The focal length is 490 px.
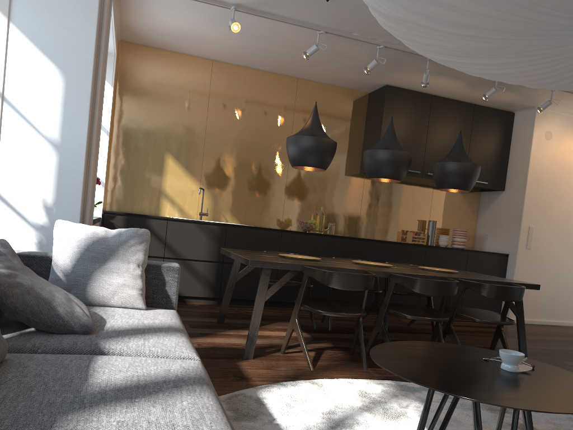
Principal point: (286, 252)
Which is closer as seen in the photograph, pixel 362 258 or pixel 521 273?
pixel 362 258

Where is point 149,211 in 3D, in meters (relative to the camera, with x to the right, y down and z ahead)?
(-1.60, -0.47, 5.77)

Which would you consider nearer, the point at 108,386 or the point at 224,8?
the point at 108,386

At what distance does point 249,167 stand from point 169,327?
4.12m

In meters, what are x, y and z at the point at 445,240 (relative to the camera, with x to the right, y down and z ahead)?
(2.17, -0.16, 6.76)

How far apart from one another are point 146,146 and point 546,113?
5.03 metres

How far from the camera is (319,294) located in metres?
5.76

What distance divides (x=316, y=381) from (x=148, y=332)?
1.31m

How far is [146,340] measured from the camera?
1.92 meters

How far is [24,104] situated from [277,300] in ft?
11.2

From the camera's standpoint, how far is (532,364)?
1.98 m

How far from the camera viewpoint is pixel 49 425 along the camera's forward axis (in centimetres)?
108

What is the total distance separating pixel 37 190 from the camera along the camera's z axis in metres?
2.84

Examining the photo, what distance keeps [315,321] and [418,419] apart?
253 cm

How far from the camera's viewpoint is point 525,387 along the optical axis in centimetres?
169

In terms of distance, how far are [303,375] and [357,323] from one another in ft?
2.47

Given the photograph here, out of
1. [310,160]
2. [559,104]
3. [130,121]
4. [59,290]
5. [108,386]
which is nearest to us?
[108,386]

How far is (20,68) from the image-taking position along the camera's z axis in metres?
2.76

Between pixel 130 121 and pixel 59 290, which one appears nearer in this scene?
pixel 59 290

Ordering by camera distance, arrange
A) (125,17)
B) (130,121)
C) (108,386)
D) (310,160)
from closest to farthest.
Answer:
(108,386)
(310,160)
(125,17)
(130,121)

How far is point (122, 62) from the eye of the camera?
5.55 meters

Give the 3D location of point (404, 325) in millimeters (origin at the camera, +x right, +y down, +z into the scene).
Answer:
(1286, 797, 5377)

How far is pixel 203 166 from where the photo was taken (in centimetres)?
592
